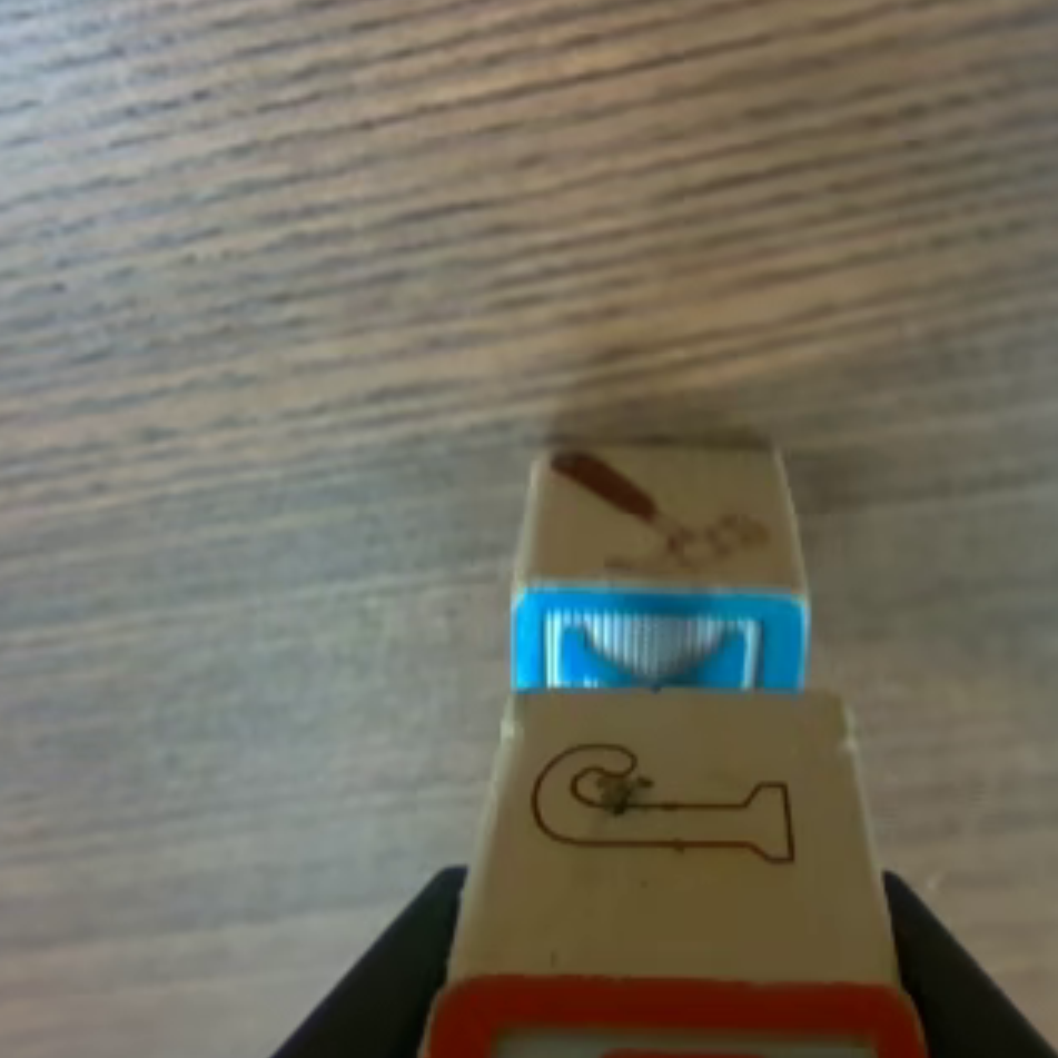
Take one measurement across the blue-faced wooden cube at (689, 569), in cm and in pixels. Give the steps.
True span ≈ 2.9 cm
Endpoints: (518, 569), (802, 569)
Apparent span = 802 - 518 = 284 px
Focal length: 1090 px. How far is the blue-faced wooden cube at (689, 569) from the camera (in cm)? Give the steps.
Distance = focal length · true span / apparent span = 1090 · 2.9 / 284 = 11.1 cm
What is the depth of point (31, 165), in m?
0.113
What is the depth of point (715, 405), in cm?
12.9
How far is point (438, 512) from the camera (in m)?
0.136
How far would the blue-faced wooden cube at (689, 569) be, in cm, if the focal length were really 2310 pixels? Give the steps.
Distance = focal length · true span / apparent span = 2310 · 2.9 / 284 = 23.6 cm
